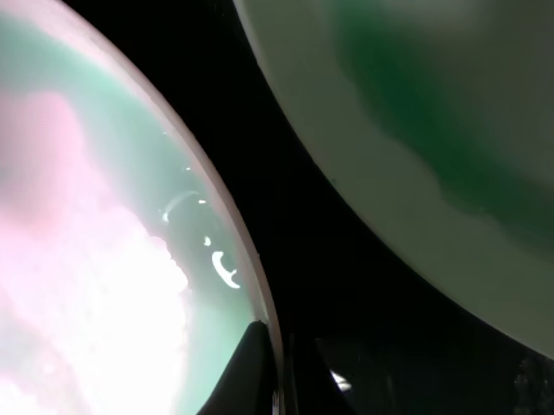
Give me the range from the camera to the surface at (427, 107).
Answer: About 8.1 centimetres
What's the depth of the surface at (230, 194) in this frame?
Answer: About 9.6 centimetres
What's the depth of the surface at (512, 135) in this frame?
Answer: About 8.1 centimetres
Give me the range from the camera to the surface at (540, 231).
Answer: About 8.1 centimetres
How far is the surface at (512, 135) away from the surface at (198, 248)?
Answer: About 7.1 centimetres
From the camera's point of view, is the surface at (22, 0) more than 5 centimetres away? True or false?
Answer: True
